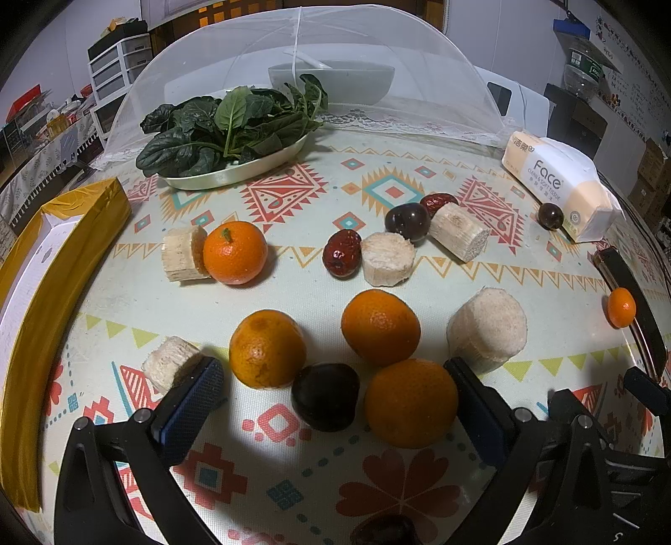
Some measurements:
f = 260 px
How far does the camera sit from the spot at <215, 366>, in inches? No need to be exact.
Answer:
Looks like 4 in.
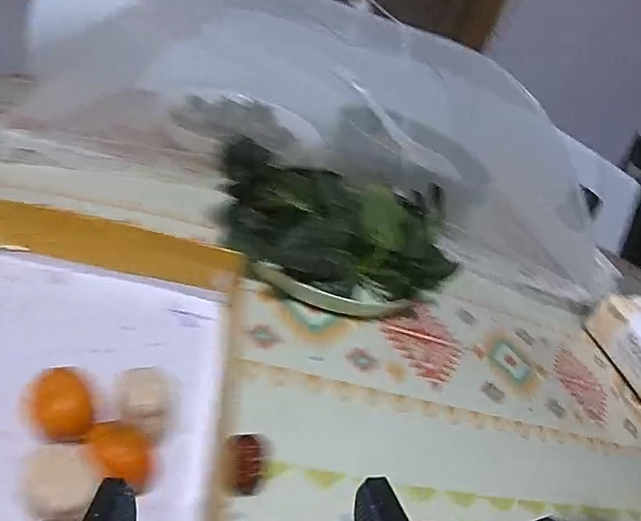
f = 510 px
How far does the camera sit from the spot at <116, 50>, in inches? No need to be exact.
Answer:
Looks like 18 in.
